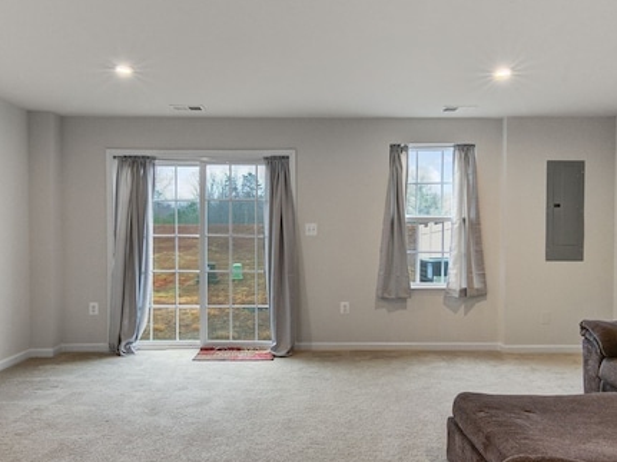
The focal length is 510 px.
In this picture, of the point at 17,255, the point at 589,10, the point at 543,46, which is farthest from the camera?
the point at 17,255

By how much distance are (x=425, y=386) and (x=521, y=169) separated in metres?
2.63

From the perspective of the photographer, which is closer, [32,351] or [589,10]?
[589,10]

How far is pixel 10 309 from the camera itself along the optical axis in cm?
487

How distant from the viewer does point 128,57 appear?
11.8ft

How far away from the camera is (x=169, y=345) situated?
5.55 metres

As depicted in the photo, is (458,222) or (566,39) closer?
(566,39)

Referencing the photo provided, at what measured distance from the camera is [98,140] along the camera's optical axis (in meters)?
5.45

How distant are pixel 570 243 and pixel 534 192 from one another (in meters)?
0.66

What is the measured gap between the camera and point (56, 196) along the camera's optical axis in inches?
210

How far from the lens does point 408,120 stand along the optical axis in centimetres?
552

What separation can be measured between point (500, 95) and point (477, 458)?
3.32 meters

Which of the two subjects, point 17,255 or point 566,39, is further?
point 17,255

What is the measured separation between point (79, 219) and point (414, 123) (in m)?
3.72

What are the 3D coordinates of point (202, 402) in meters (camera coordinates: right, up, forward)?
(-0.79, -1.28, 3.81)

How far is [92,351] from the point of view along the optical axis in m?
5.41

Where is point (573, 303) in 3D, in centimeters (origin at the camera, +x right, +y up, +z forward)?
(278, -77, 542)

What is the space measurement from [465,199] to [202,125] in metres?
2.91

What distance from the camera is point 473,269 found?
5416mm

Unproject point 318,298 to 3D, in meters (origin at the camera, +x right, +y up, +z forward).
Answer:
(0.11, -0.72, 5.48)

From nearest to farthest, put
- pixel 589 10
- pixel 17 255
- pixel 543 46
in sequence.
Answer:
pixel 589 10, pixel 543 46, pixel 17 255

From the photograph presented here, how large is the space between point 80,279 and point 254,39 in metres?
3.47

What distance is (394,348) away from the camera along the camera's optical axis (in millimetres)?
5468
